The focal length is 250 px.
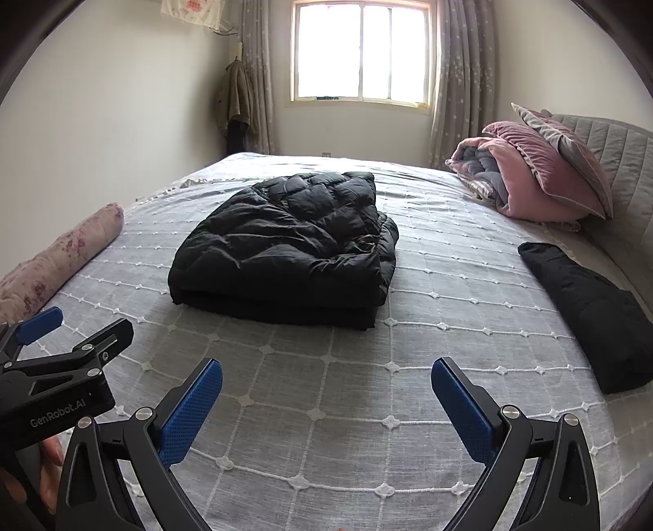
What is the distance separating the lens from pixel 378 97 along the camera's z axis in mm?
2070

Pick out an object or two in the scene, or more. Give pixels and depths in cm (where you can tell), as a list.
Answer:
- jacket [285, 249]: 29.8 cm
- headboard [616, 163]

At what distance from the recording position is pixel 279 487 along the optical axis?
0.161 metres

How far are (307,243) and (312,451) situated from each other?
237 mm

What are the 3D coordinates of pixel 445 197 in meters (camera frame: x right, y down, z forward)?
(0.449, -0.343, 0.842)

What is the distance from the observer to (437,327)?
319 millimetres

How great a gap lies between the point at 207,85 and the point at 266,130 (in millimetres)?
888

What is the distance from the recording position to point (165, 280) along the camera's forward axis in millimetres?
386

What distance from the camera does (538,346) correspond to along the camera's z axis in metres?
0.281

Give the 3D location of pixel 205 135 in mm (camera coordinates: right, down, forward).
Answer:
(-1163, -1452, 1891)

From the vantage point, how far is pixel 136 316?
12.38 inches

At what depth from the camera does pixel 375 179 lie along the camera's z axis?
3.209ft

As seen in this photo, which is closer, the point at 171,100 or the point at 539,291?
the point at 539,291

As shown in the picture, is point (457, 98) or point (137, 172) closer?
point (137, 172)

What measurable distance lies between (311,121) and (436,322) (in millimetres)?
2794

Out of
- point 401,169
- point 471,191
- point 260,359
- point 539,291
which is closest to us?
point 260,359

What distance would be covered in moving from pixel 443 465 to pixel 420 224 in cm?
56.0

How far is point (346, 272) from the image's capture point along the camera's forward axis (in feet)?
0.914
